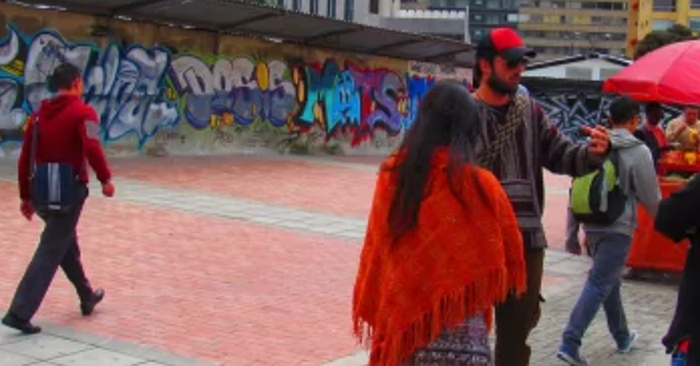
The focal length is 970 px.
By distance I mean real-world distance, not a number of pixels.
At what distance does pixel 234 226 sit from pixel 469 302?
800cm

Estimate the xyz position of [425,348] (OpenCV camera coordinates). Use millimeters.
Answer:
(228, 499, 2933)

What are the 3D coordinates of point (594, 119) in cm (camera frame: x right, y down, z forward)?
(653, -169, 2578)

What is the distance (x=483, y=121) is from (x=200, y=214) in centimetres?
778

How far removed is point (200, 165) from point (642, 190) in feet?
42.1

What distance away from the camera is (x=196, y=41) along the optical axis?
61.6 feet

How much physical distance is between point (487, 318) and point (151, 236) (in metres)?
7.12

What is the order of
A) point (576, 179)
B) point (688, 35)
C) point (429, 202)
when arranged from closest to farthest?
point (429, 202)
point (576, 179)
point (688, 35)

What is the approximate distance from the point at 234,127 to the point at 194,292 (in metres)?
13.0

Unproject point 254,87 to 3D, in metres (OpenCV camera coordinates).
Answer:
(-2.01, -2.02, 20.44)

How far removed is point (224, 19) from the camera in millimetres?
18340

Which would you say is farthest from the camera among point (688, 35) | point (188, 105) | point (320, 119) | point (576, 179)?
point (688, 35)

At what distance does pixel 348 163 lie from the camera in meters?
20.6

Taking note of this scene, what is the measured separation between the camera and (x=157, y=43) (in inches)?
702

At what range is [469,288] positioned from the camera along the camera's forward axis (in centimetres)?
288

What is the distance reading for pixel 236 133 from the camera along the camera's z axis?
20.2m

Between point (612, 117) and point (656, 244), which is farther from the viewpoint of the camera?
point (656, 244)

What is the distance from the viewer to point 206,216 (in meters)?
11.3

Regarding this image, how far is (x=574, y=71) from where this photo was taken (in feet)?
87.4

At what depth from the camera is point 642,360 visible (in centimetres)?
610

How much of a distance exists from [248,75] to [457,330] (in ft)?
58.0

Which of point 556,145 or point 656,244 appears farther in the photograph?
point 656,244

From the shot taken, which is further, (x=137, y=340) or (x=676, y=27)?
(x=676, y=27)
